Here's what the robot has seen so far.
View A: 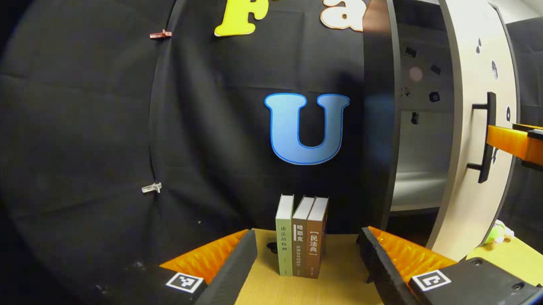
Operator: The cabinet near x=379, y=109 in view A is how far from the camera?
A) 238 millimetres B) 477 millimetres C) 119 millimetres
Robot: B)
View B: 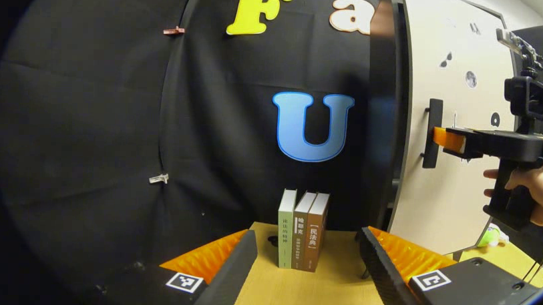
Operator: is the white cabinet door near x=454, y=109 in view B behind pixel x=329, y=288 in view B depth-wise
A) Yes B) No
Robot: B)
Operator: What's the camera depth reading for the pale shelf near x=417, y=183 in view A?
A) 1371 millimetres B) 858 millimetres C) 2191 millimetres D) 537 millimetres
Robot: D)
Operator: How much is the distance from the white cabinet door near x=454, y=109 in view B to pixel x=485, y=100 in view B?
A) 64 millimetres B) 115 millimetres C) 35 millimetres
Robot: B)
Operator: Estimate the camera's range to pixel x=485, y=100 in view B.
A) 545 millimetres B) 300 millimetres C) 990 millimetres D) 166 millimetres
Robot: B)
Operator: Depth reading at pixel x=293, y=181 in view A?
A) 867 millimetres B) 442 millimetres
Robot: A)
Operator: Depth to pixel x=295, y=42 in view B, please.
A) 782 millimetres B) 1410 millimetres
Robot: A)
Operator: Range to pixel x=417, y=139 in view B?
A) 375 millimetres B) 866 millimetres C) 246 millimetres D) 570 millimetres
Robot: A)
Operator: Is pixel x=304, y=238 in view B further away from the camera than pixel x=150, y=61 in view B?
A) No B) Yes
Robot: A)
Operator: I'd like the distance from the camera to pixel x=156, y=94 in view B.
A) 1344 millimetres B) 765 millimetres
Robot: B)
